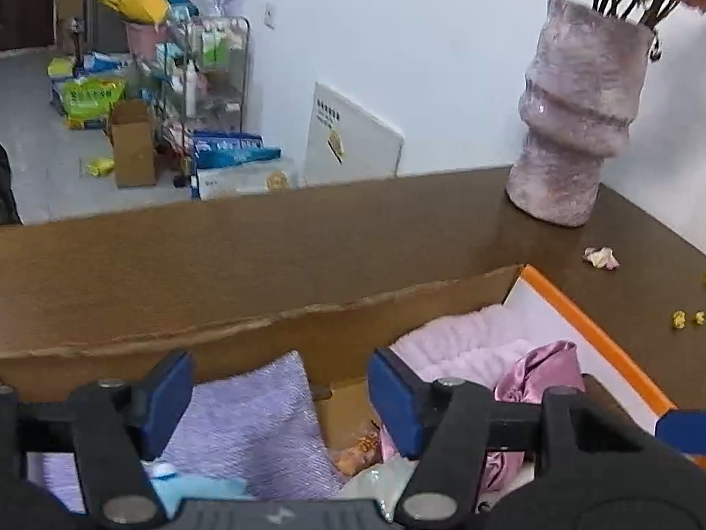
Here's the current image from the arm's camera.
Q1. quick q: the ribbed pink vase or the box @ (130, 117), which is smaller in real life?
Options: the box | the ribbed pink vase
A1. the ribbed pink vase

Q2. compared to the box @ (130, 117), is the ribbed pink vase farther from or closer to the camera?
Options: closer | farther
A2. closer

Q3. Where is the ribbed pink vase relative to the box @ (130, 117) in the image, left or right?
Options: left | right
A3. right

